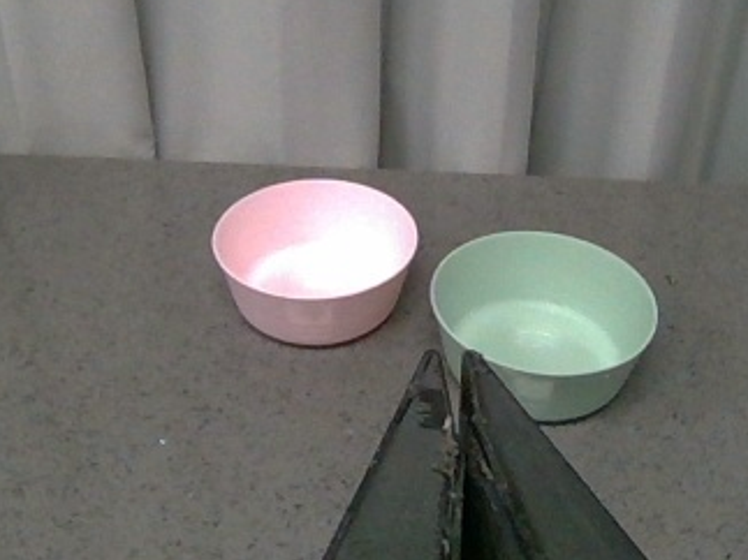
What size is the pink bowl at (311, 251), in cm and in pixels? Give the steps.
Real span: about 11.5 cm
Edges: (216, 261), (411, 261)
Span in the image = 411 - 216 = 195 px
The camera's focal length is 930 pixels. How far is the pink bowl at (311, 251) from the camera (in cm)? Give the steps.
Depth = focal length * real span / span in the image = 930 * 11.5 / 195 = 54.8 cm
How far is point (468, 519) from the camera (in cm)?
8.4
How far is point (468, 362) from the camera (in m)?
0.103
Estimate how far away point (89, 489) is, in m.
0.438
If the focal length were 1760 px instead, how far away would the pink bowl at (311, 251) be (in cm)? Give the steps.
Depth = focal length * real span / span in the image = 1760 * 11.5 / 195 = 103.8 cm
